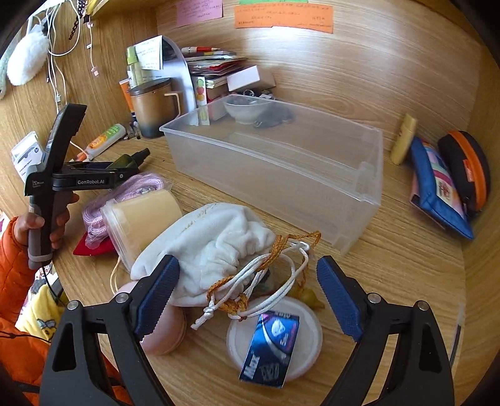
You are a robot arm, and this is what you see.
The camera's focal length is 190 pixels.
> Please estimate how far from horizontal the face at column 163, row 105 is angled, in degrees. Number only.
85
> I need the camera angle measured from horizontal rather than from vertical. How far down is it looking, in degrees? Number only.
47
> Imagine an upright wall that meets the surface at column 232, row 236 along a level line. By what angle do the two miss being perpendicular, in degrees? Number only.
5
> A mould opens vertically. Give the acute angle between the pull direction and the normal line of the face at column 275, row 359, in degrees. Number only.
2
